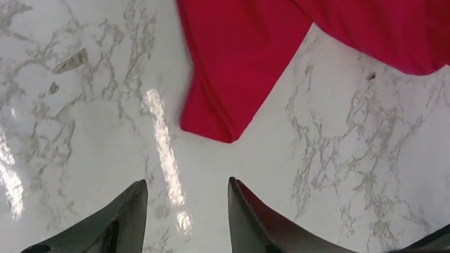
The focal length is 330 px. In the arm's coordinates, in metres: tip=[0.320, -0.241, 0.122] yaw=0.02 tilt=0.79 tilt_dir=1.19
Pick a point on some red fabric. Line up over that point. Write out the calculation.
Red fabric: at (249, 2)
Spot straight below the gripper: (135, 150)
Offset right in the image ≈ 0.092 m
Offset up in the image ≈ 0.114 m
Image right, in the arm's axes = (cos(yaw), sin(yaw)) = (cos(0.02), sin(0.02)) = (1.000, 0.020)
Image up, in the arm's axes = (-sin(yaw), cos(yaw)) = (-0.020, 1.000)
Move = offset right × image right + offset up × image up = 0.092 × (1.000, 0.020) + 0.114 × (-0.020, 1.000) = (0.090, 0.116) m
Target = tip + move = (0.320, -0.241) + (0.090, 0.116) = (0.410, -0.125) m
Distance to move = √(0.090² + 0.116²) = 0.147 m
Lined up before the move (within 0.02 m)? 0.147 ≥ 0.02, so no
